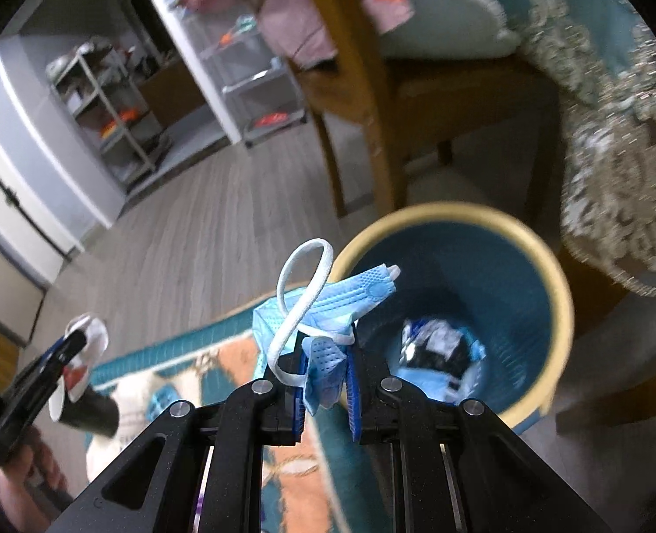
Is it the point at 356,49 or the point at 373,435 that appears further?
the point at 356,49

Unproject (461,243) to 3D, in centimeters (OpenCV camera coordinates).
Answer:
(17.0, -3.0, 31.5)

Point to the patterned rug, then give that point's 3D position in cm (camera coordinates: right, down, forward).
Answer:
(222, 351), at (-13.2, 10.6, 30.8)

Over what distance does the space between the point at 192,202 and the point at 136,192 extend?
3.268 ft

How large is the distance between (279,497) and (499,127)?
47.44 inches

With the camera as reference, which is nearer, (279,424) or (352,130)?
(279,424)

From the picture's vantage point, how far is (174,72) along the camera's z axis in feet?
6.92

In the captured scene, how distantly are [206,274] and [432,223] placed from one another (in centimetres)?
69.2

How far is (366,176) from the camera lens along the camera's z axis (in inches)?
31.94

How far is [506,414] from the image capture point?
0.16m

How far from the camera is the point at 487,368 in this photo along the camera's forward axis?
0.38 m

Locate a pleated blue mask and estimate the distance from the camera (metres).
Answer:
(327,303), 0.120 metres

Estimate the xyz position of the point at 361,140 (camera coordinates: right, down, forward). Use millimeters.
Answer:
(130, -489, 960)

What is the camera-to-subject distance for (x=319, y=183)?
34.00 inches

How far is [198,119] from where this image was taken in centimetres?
234.1

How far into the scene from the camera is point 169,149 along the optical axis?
6.557 feet

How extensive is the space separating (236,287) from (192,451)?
0.68m

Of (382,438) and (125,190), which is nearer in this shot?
(382,438)

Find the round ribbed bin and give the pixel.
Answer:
(546, 259)

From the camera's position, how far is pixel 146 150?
171.8 centimetres
